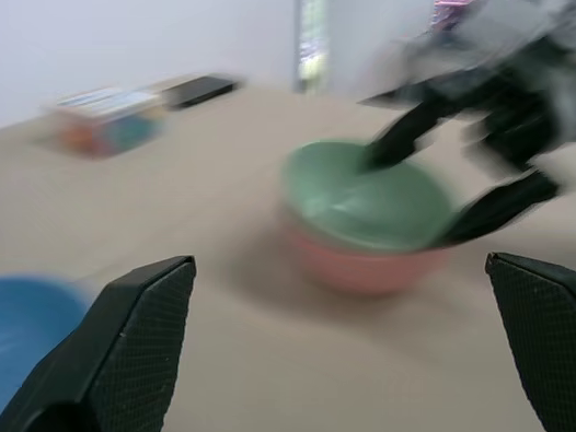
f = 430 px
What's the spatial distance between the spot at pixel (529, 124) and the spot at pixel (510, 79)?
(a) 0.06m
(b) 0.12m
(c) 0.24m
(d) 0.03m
(d) 0.03m
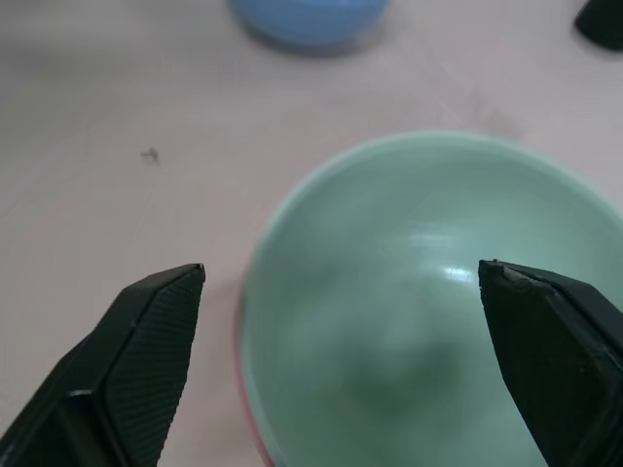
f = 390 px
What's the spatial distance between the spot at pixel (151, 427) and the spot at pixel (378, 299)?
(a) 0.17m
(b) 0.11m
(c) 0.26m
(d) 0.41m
(b) 0.11m
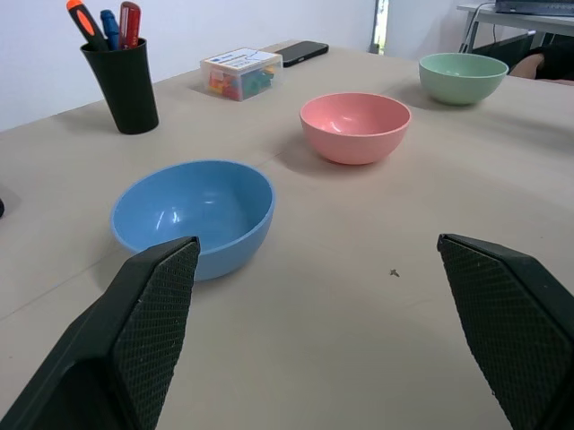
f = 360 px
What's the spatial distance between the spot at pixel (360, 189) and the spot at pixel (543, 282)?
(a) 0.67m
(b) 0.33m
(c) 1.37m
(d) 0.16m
(b) 0.33m
